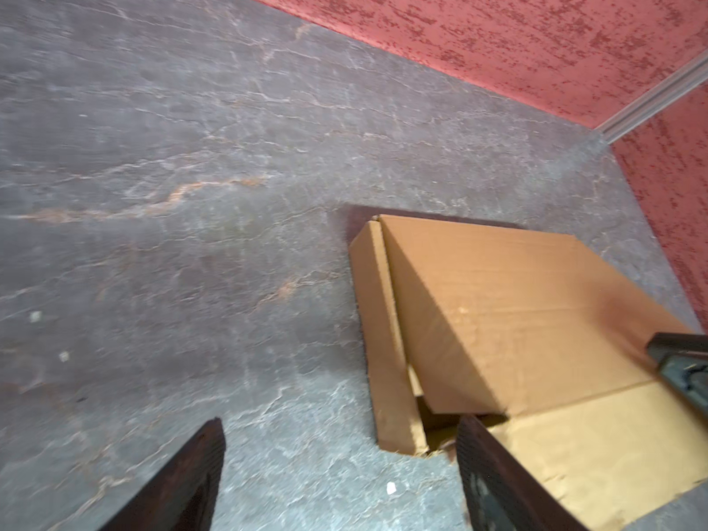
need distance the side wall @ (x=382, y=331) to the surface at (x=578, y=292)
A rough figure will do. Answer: about 7 in
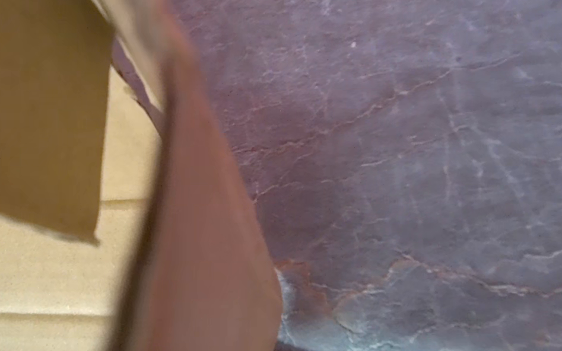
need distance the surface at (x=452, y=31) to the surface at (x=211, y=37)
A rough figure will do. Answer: about 4 in
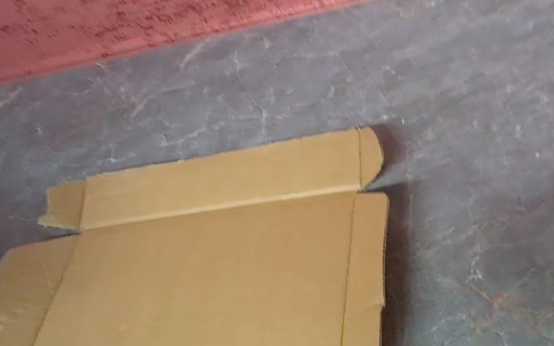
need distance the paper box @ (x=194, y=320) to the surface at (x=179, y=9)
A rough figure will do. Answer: about 14 in
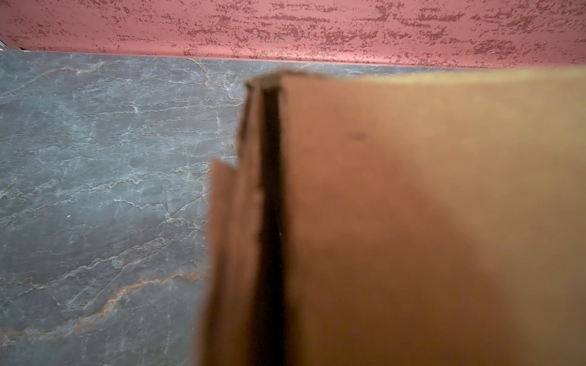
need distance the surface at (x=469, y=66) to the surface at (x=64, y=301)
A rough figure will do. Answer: about 20 in
